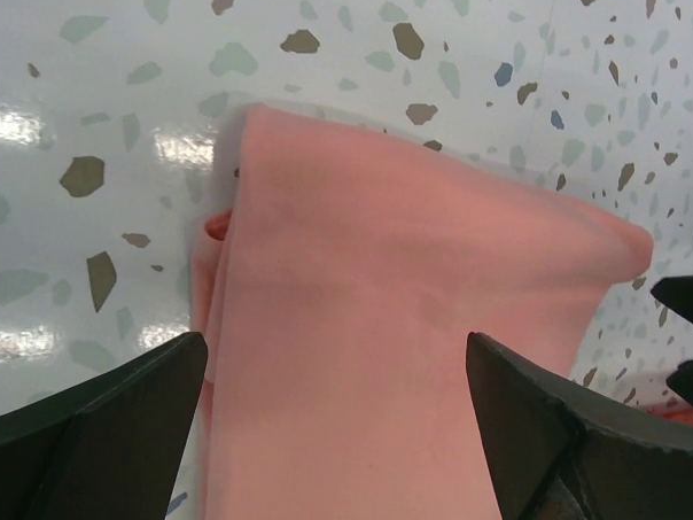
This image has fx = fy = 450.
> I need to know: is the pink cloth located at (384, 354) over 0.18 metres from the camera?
Yes.
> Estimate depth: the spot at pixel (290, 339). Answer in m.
0.219 metres.
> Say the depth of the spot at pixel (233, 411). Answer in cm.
21.3 centimetres.
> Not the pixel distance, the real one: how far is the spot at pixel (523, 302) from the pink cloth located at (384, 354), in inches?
4.0 inches.
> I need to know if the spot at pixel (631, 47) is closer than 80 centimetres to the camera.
Yes.
